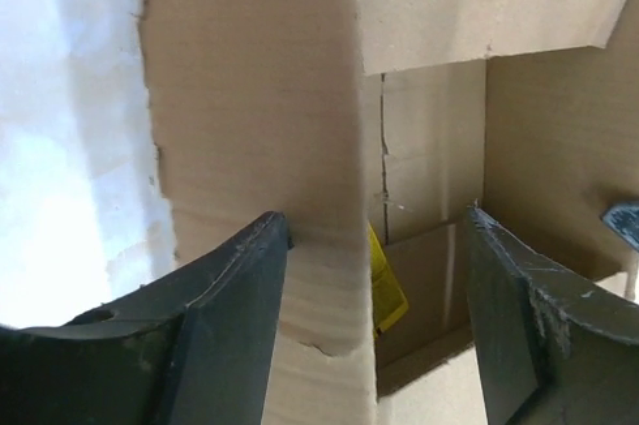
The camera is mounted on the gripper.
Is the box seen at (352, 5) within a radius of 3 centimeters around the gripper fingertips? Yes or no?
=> No
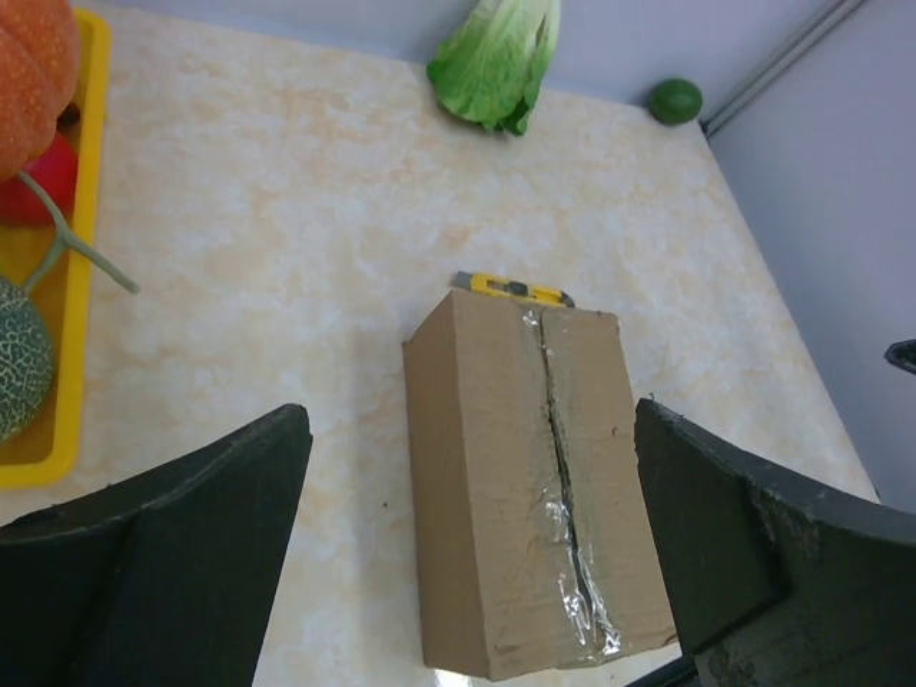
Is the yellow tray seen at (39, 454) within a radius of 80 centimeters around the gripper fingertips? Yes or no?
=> Yes
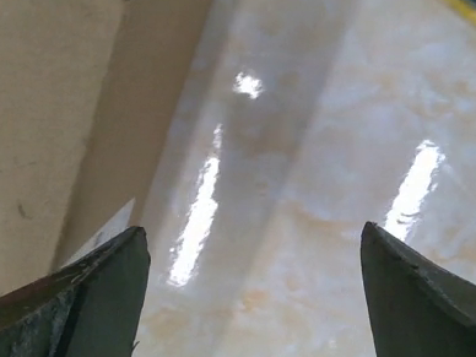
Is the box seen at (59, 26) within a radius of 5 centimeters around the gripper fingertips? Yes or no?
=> No
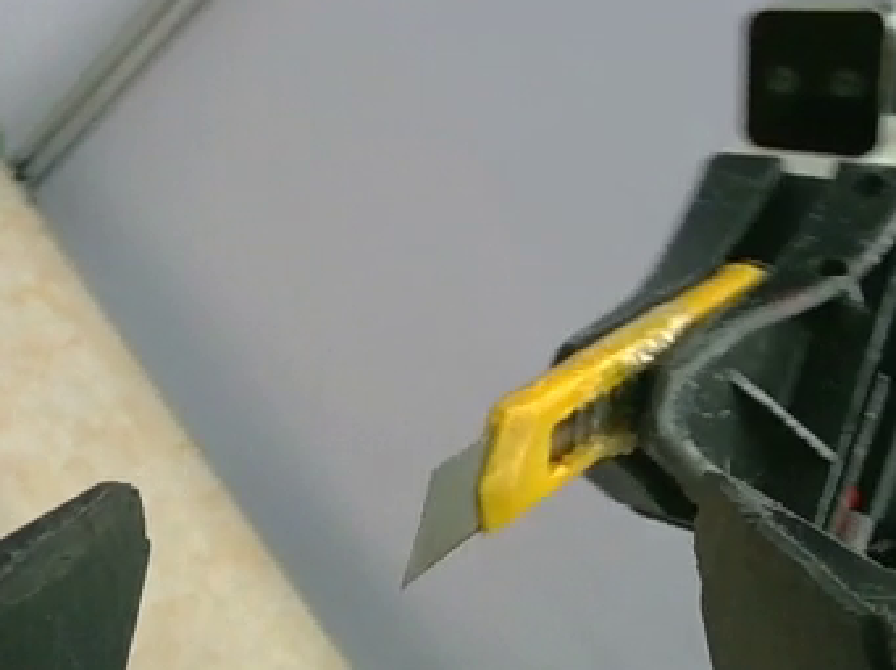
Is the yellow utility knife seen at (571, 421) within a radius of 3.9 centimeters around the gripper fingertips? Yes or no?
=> No
